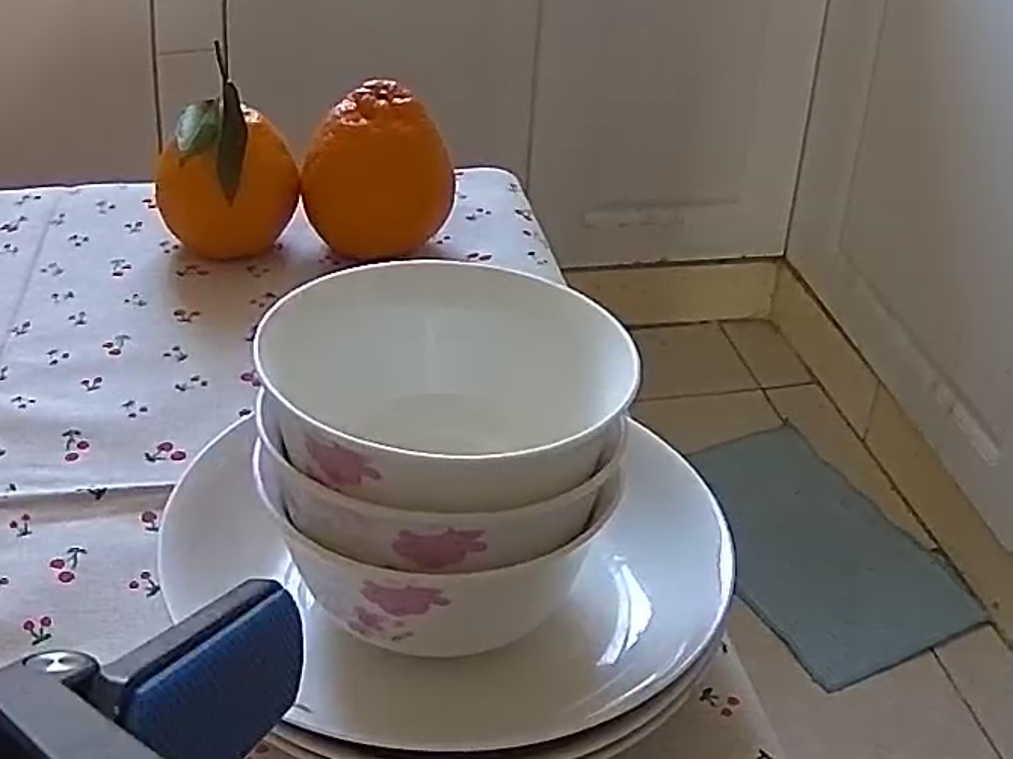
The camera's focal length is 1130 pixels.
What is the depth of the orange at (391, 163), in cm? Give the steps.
Physical size ≈ 8.1 cm
Edges: (311, 222), (437, 131)
Size in the image = sqrt((437 - 311)^2 + (222 - 131)^2) = 155 px
Depth = focal length * physical size / size in the image = 1130 * 8.1 / 155 = 59.1 cm
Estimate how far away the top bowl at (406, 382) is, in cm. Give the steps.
Physical size ≈ 10.6 cm
Edges: (260, 384), (636, 384)
Size in the image = 636 - 260 = 376 px
Depth = focal length * physical size / size in the image = 1130 * 10.6 / 376 = 31.9 cm
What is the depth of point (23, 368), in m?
0.46
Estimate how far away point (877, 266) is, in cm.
137.5
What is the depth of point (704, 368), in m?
1.54
